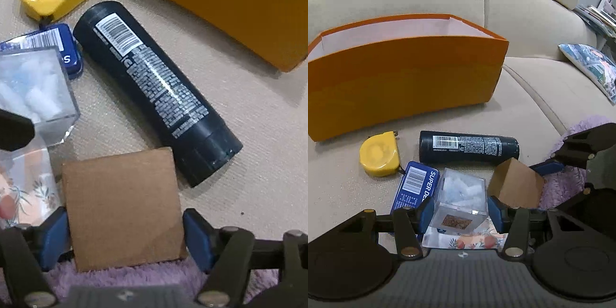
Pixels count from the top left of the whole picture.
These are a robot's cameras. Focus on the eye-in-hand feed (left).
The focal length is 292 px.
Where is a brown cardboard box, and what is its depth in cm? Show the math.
Location: (122, 205)
Edge pixels: (68, 219), (180, 202)
Apparent size = sqrt((180 - 68)**2 + (219 - 202)**2) = 113 px
True size ~ 4.9 cm
Depth = focal length * true size / apparent size = 292 * 4.9 / 113 = 12.7 cm
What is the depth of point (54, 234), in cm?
10.2
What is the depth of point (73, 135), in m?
0.19
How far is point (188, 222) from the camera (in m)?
0.12
